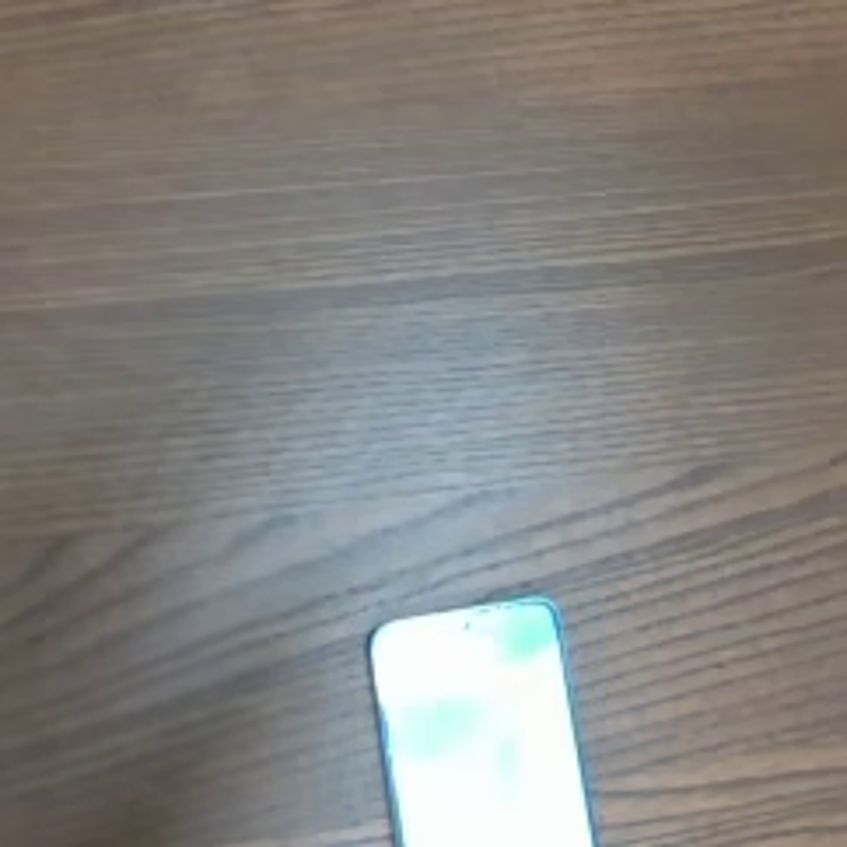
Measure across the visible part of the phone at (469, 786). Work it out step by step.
Real span: about 7.4 cm
Edges: (392, 799), (582, 768)
Apparent span = sqrt((582 - 392)^2 + (799 - 768)^2) = 193 px
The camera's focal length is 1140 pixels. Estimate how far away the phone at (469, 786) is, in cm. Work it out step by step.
Distance from the camera = focal length * real span / apparent span = 1140 * 7.4 / 193 = 43.7 cm
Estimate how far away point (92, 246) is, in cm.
46.2
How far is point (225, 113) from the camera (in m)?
0.49
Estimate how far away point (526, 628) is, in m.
0.45
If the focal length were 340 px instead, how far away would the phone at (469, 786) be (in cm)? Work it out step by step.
Distance from the camera = focal length * real span / apparent span = 340 * 7.4 / 193 = 13.0 cm
